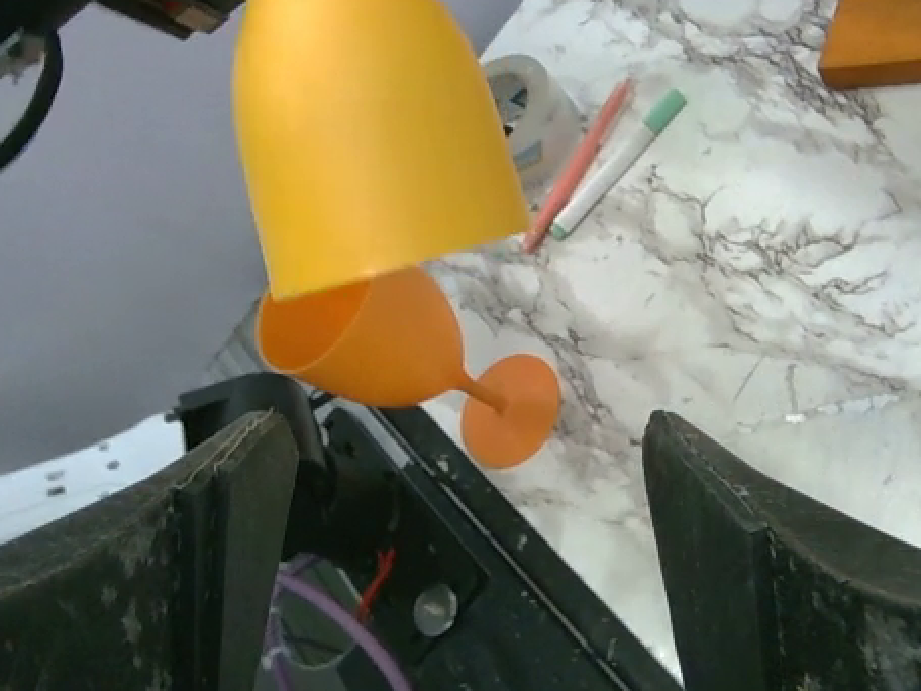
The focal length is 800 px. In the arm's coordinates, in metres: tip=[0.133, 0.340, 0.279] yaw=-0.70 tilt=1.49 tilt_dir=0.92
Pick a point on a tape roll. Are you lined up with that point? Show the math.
Tape roll: pixel (540, 118)
Going straight down, the gripper lands at: (857, 669)
Error right in the picture: about -0.104 m
Error up in the picture: about 0.361 m
Picture right, in the arm's axes = (cos(yaw), sin(yaw)) = (cos(-0.70), sin(-0.70)) = (0.765, -0.644)
Picture up, in the arm's axes = (-sin(yaw), cos(yaw)) = (0.644, 0.765)
Move = error right * picture right + error up * picture up = -0.104 * (0.765, -0.644) + 0.361 * (0.644, 0.765) = (0.153, 0.343) m
New position = tip + move = (0.133, 0.340) + (0.153, 0.343) = (0.286, 0.683) m
Distance to move = sqrt(0.153^2 + 0.343^2) = 0.376 m
Lined up (within 0.02 m)? 0.376 >= 0.02, so no
